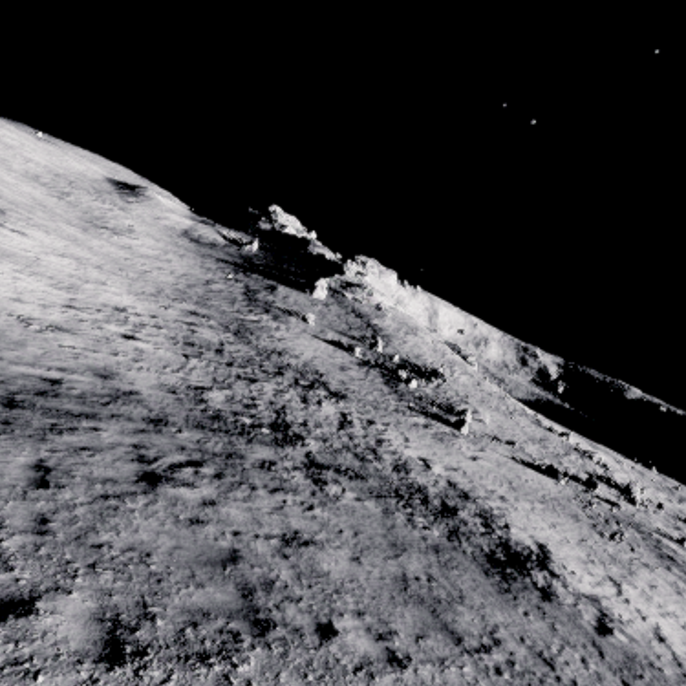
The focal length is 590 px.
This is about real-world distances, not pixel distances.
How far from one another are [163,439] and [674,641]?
50.9 feet

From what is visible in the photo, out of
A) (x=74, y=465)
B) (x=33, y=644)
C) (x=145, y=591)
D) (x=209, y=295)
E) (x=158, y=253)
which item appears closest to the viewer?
(x=33, y=644)

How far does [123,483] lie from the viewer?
34.4 feet

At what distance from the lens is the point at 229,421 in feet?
67.1

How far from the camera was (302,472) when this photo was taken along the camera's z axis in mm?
17573

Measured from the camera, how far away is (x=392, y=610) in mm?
9949

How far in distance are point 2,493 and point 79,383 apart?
9.44 metres

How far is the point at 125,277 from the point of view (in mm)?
45763

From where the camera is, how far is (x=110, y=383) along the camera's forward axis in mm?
18620

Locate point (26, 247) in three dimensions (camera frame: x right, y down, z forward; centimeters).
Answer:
(-1877, -562, 3436)

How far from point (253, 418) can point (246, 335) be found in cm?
2266

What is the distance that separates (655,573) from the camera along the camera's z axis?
88.2ft

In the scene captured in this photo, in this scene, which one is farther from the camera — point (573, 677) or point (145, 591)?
point (573, 677)

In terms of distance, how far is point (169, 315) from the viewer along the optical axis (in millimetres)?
38127

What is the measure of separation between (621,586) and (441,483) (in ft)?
25.4

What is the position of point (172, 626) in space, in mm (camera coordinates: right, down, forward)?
(-1909, 3173, 6569)

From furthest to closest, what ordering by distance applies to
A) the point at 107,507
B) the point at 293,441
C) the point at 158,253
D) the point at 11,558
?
1. the point at 158,253
2. the point at 293,441
3. the point at 107,507
4. the point at 11,558

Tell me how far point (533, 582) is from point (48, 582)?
13.8 metres

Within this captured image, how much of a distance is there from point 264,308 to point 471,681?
57.8 m

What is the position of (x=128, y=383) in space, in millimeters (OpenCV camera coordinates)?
(-7246, 1364, 19701)

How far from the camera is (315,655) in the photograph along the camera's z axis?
729 cm

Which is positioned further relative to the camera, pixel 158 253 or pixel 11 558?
pixel 158 253

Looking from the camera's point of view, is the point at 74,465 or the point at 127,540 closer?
the point at 127,540
